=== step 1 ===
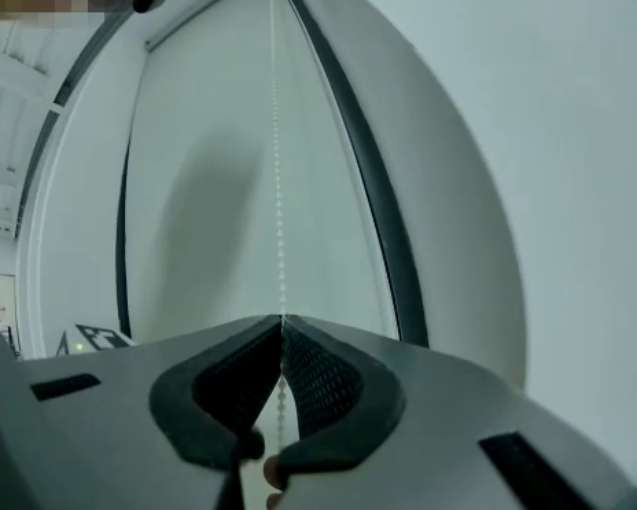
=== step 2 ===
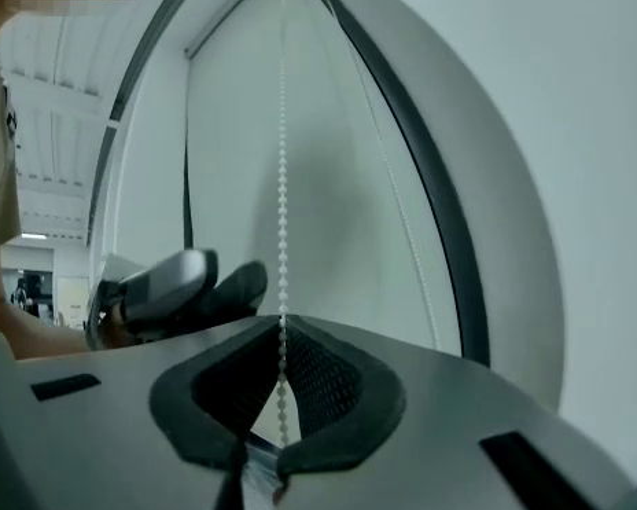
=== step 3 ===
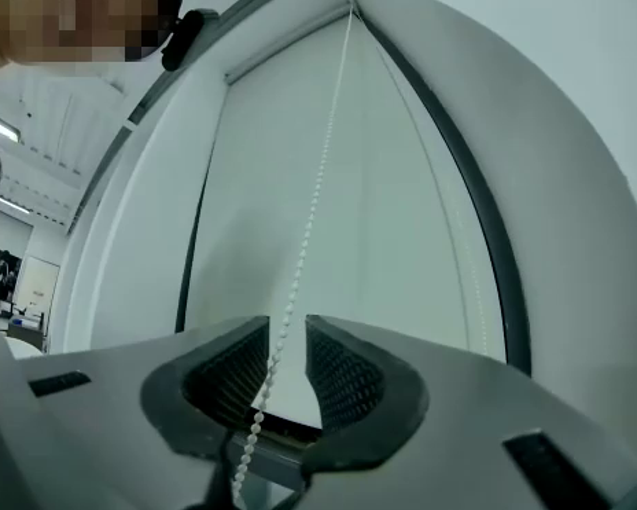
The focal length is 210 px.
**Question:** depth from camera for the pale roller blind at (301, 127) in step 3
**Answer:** 52.4cm.

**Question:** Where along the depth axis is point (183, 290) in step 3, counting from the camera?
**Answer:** 57.8cm.

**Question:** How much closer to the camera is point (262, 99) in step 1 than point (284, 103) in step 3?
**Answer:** 21.0cm.

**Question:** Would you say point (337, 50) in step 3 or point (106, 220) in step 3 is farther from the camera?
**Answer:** Point (106, 220) in step 3.

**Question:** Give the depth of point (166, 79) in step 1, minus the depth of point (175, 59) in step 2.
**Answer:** -15.7cm.

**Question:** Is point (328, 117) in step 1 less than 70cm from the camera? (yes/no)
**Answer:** Yes.

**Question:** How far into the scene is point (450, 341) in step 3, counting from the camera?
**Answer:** 30.1cm.

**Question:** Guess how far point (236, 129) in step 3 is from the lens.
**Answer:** 67.3cm.

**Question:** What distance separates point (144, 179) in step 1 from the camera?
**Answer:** 47.2cm.

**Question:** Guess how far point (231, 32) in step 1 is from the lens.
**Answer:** 40.1cm.

